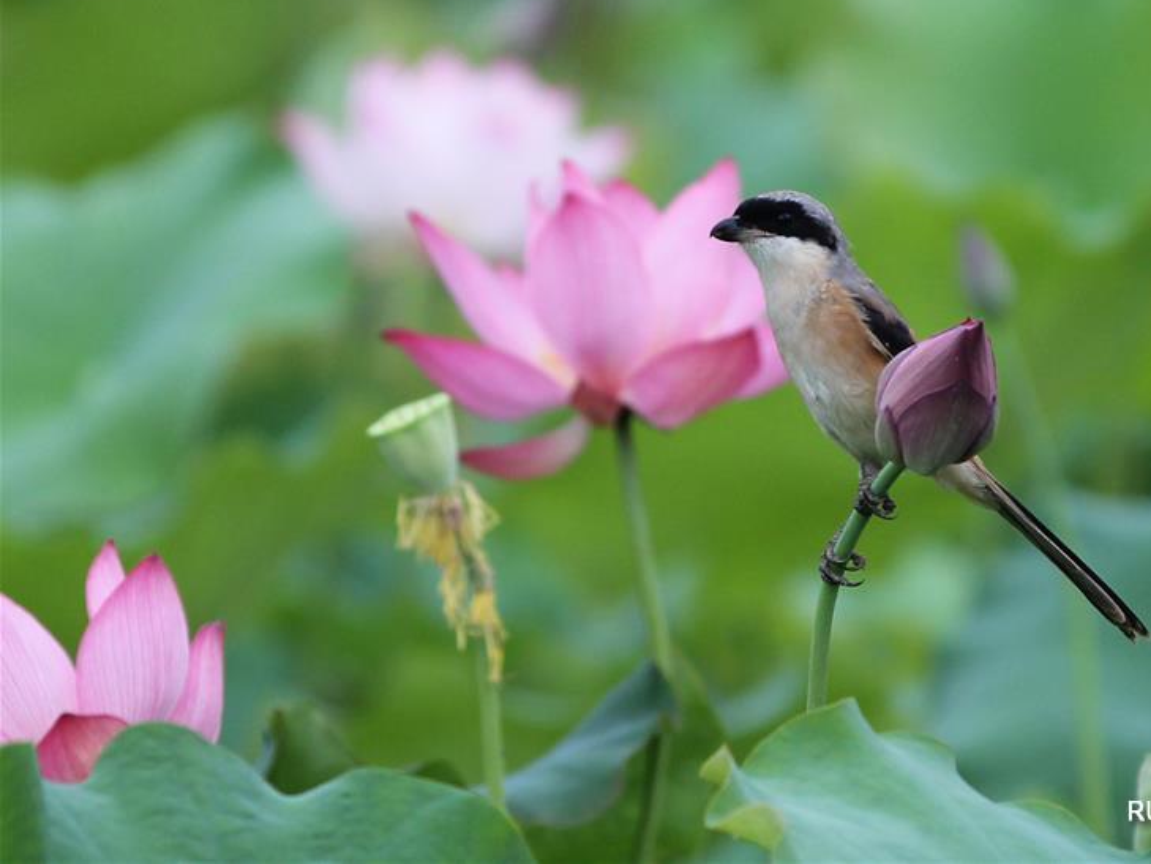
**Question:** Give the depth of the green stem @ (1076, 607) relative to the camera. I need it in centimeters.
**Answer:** It's roughly 150.1 cm from the lens.

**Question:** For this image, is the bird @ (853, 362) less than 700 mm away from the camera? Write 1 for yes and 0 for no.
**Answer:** 0

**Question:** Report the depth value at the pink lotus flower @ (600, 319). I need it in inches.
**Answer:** About 48.2 in from the camera.

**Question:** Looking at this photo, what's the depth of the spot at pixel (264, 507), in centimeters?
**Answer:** It's 163.3 cm away.

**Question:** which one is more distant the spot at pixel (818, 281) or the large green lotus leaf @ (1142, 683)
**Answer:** The large green lotus leaf @ (1142, 683) sits farther back.

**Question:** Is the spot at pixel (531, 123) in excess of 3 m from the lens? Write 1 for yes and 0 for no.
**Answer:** 0

